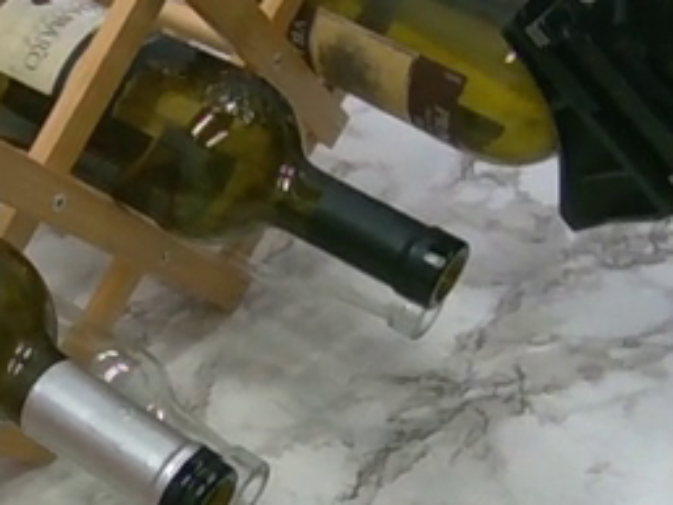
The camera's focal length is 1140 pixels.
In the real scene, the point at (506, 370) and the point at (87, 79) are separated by 30.8 cm, point to point.
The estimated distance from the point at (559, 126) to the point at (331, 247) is 11.3 cm.
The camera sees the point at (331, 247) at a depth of 46.2 cm.
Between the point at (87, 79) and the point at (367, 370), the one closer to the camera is the point at (87, 79).
